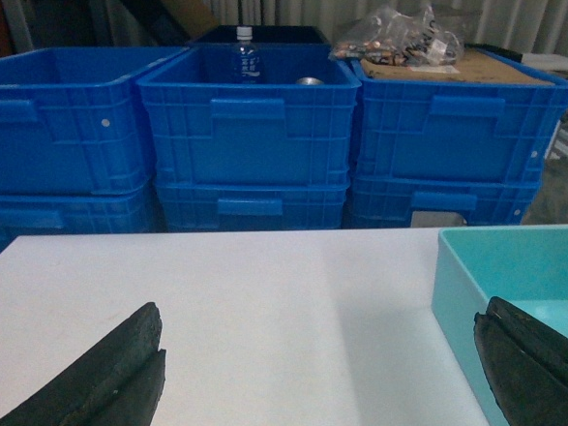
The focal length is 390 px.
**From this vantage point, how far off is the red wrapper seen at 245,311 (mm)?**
Not found

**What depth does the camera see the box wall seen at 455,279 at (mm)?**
373 millimeters

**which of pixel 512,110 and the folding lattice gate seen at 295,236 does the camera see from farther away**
Not found

